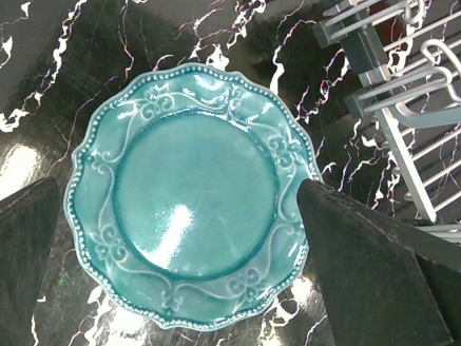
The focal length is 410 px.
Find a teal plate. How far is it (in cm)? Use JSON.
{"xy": [193, 160], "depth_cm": 34.0}
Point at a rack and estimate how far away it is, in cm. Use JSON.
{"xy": [454, 22], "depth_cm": 42.0}
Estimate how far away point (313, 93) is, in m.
0.376
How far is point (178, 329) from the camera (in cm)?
33.2
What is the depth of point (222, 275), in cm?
33.3
